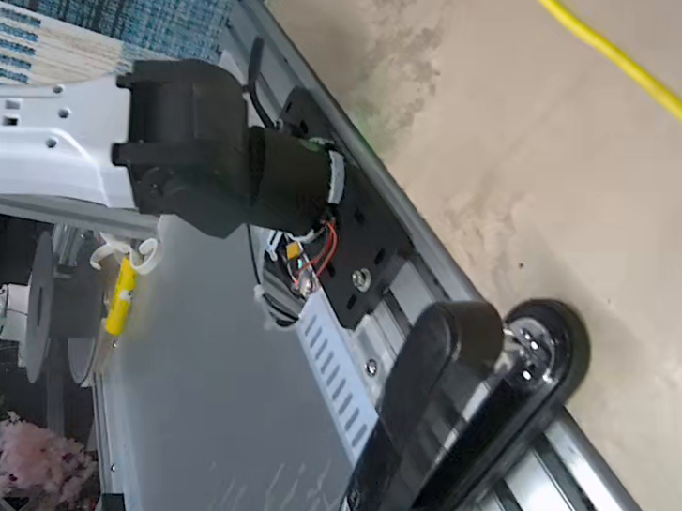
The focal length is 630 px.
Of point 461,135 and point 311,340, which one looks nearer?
point 461,135

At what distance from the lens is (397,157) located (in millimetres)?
397

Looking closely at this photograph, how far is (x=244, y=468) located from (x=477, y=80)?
0.316 metres

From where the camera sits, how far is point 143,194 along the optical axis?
36.3cm

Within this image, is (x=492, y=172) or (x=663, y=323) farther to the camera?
(x=492, y=172)

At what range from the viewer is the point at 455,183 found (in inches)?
13.82

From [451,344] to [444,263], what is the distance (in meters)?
0.106

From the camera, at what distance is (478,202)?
0.337 meters

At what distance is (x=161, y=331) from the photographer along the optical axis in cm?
69.2

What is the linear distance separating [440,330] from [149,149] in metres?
0.189

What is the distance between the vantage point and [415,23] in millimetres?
400

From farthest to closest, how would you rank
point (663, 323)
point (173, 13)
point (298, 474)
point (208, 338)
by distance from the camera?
point (173, 13) > point (208, 338) > point (298, 474) > point (663, 323)

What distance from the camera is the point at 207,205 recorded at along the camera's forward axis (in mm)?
373

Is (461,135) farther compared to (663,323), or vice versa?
(461,135)

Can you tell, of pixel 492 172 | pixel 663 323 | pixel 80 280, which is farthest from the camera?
pixel 80 280

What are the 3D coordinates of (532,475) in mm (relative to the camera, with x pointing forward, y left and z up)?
(290, -80, -88)

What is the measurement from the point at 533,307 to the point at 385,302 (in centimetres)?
11.1

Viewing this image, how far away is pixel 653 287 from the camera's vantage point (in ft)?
0.843

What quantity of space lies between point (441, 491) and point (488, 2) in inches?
9.29

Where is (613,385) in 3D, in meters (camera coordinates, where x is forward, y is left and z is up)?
(0.265, -0.103, -0.047)

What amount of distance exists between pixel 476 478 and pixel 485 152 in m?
0.149

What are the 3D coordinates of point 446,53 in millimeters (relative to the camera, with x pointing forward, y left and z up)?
(373, -57, 109)

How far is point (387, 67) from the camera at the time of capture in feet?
1.368
